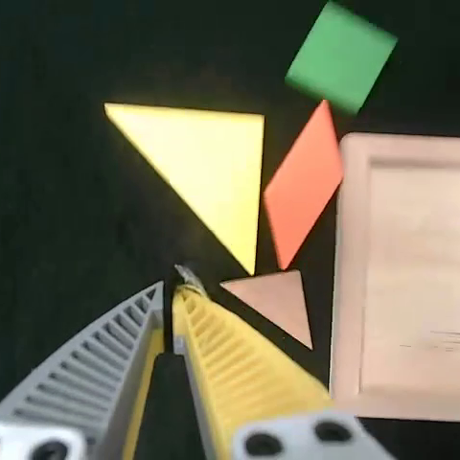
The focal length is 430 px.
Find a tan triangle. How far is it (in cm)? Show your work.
Location: (277, 301)
Edges: (265, 317), (298, 271)
Apparent size = sqrt((298 - 265)^2 + (317 - 271)^2) = 57 px
Real size: about 2.4 cm
Distance = focal length * real size / apparent size = 430 * 2.4 / 57 = 18.1 cm
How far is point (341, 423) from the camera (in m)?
0.07
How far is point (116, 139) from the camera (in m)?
0.19
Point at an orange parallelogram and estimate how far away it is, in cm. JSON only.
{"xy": [304, 184], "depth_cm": 18.1}
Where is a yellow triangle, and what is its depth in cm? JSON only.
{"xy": [200, 169], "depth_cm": 18.3}
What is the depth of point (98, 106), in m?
0.19
